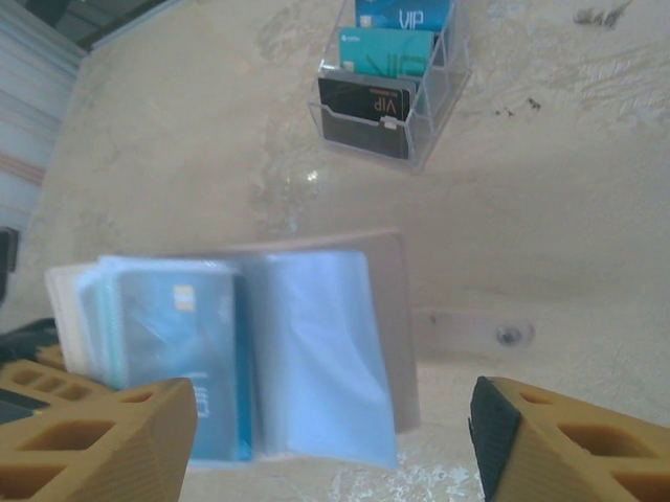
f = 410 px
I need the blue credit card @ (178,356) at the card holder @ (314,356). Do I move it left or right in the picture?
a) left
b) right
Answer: b
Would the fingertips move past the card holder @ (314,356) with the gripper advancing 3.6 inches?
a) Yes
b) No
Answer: a
